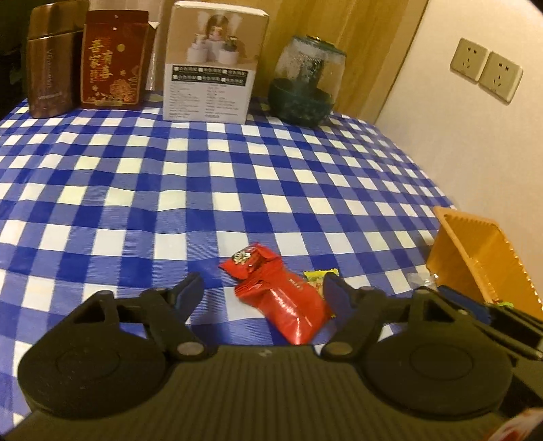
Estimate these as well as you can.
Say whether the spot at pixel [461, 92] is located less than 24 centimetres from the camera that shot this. no
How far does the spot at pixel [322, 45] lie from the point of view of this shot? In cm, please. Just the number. 34.4
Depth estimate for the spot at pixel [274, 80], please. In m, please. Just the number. 0.417
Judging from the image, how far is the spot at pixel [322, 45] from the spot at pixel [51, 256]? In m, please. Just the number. 0.460
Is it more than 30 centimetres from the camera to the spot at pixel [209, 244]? no
